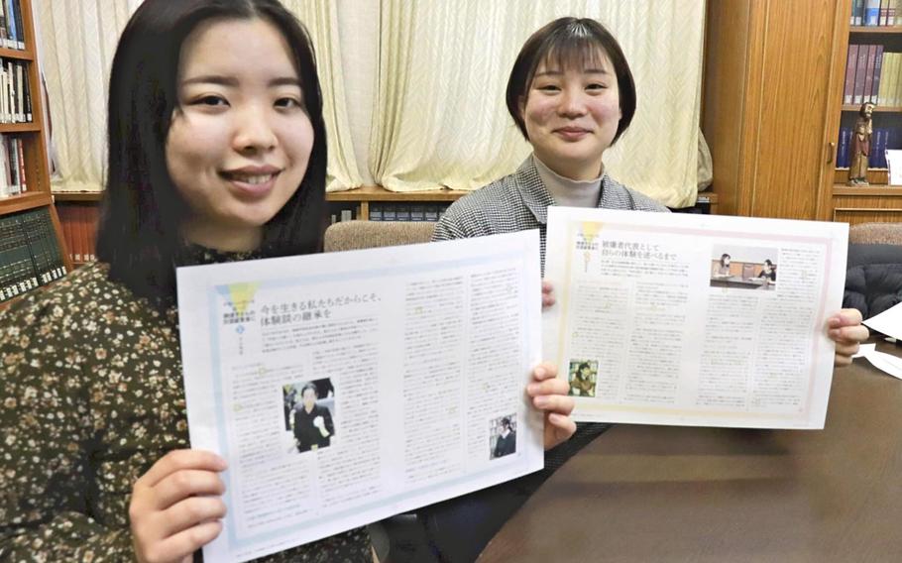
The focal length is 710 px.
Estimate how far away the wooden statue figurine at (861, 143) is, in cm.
323.6
